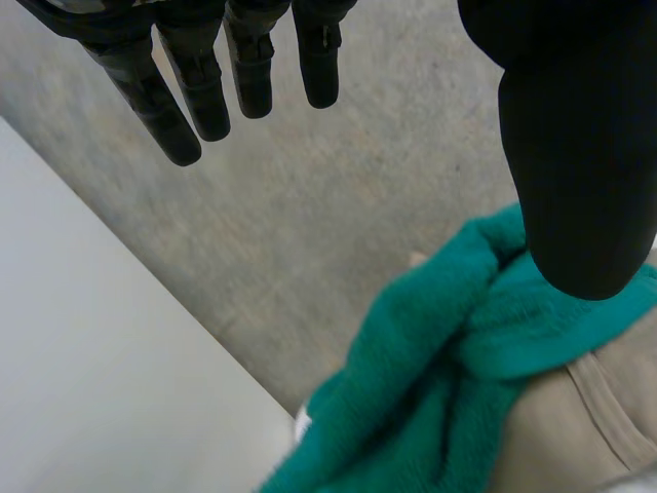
(1) Could you work out the distance between the point at <332, 371> and the point at <168, 330>, in mm? Roughly is fine. Tell me briefly.
Solution: ~212mm
(2) Could you work out the distance between the point at <6, 161> and the point at <249, 319>, in mm? Roughly is fine. Tell me briefly.
Solution: ~293mm
(3) Could you work out the distance between the point at <107, 205> and the point at <447, 150>, in mm? Roughly is fine. Tell me briefly.
Solution: ~399mm
(4) depth of the point at <332, 371> relative to the point at <168, 330>, how much more
Measure in mm. Roughly is fine. Tell me briefly.
Solution: Roughly 100mm farther from the camera.
(5) I want to know how far the point at <107, 205> is from the camera. Measure in mm. Roughly is fine. Tell me briefly.
Solution: Maybe 454mm.
(6) What is the distance between the camera and the point at <6, 161>, in mm? Roughly is fine. Tell me briefly.
Solution: Estimated at 374mm.
(7) Give me the range from the camera to the point at <376, 65>. Measure in mm. Roughly is fine. Tell me briefly.
Solution: Looks like 456mm.
(8) Say the depth of the point at <249, 319>. Measure in mm. Roughly is fine. Answer in a sentence.
Solution: The point at <249, 319> sits about 498mm away.
